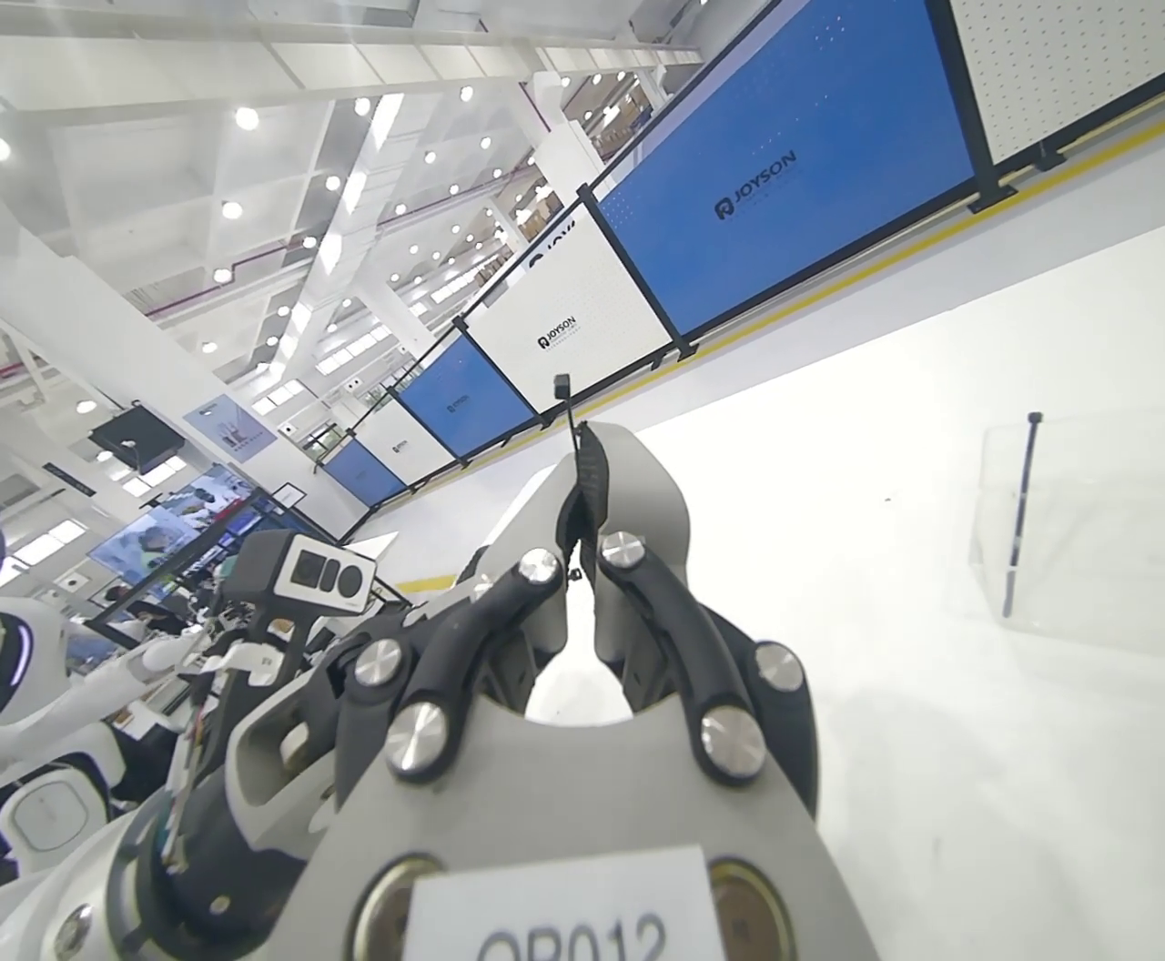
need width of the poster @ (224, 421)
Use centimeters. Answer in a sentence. The span of the poster @ (224, 421) from edge to edge is 49 cm.
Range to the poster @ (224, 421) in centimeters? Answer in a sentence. The camera is separated from the poster @ (224, 421) by 458 cm.
